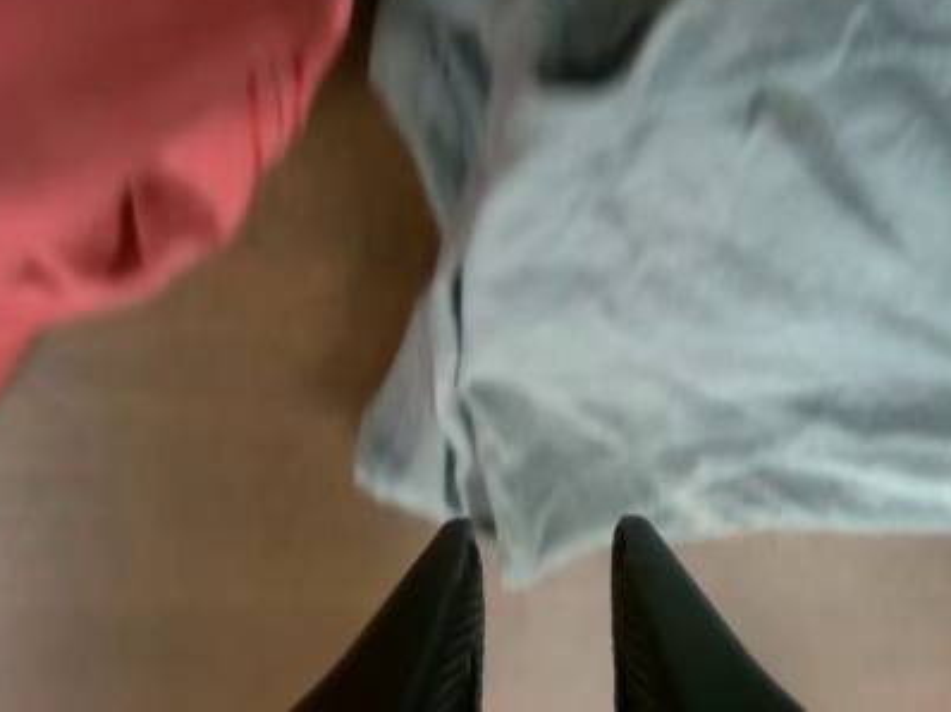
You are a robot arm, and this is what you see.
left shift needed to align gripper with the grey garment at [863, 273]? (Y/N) N
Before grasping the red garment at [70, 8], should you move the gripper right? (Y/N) N
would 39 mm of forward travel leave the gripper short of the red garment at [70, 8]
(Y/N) N
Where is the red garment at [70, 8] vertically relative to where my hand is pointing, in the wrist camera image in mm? 62 mm up
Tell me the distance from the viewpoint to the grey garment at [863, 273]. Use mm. 197 mm
